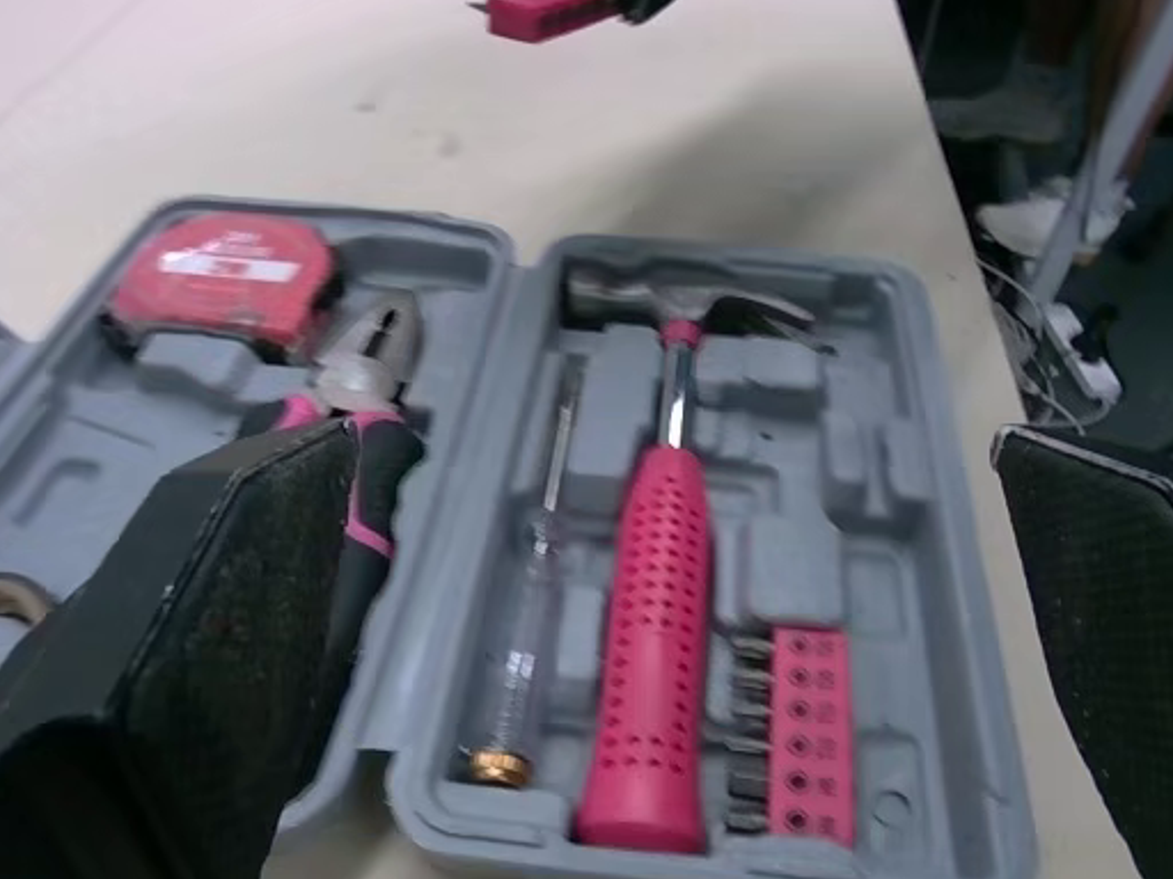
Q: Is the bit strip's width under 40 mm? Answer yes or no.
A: Yes
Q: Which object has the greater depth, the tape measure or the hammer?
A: The tape measure
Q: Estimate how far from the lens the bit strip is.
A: 176 mm
